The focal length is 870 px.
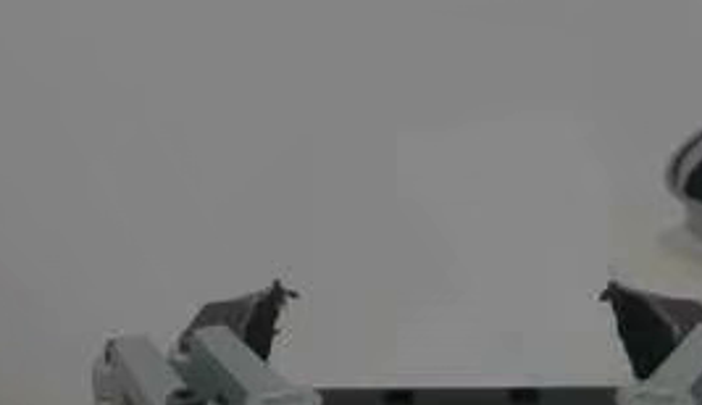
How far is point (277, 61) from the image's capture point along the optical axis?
64.4cm

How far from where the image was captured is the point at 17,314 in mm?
684

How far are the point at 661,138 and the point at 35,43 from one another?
18.76 inches

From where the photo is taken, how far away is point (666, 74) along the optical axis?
643mm

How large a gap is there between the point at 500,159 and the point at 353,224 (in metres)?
0.124

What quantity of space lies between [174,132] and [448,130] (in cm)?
20.6

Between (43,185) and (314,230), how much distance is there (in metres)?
0.205

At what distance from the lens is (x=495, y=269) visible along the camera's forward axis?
2.236 ft

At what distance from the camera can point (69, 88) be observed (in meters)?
0.647

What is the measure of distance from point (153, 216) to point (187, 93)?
0.321 feet

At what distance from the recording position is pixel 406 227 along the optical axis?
0.674 m

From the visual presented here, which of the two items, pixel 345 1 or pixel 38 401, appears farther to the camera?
pixel 38 401

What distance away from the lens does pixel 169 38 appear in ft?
2.098

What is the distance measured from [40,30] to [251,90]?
0.159m

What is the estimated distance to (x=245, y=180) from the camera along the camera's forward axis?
0.664 metres

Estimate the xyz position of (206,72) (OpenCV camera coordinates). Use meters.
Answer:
(-0.107, -0.098, 0.645)

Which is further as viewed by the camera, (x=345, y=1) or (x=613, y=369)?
(x=613, y=369)

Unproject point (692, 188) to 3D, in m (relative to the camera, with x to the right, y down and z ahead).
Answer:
(0.165, -0.007, 0.410)

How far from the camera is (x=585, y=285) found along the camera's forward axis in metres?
0.684

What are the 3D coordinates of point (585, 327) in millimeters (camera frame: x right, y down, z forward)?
(186, 98, 692)
